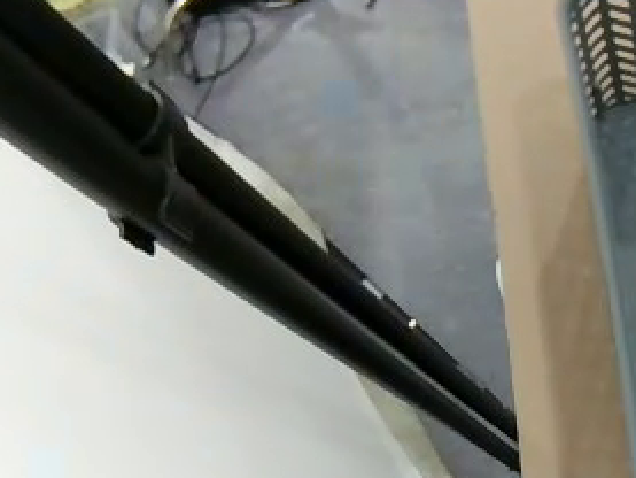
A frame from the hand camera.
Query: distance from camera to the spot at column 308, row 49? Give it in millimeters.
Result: ~1785 millimeters
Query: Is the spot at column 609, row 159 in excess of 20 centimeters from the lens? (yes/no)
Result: yes
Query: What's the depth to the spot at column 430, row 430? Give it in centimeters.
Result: ~144.7 centimeters
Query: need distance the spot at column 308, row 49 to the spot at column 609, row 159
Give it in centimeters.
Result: ~134.2 centimeters
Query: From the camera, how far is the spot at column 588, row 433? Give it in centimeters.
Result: ~45.8 centimeters
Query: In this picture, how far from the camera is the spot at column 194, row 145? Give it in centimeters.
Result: ~37.2 centimeters
